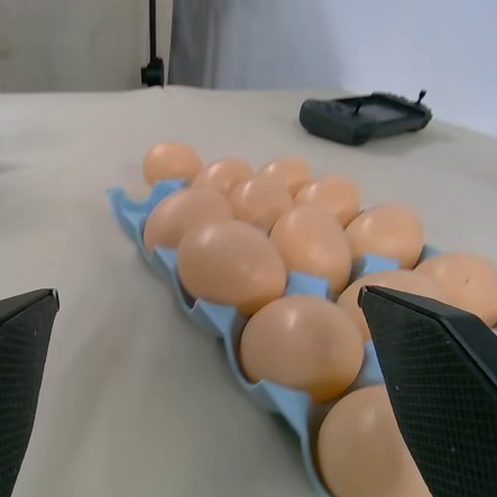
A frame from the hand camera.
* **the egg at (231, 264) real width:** 51 mm
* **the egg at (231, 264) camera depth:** 192 mm
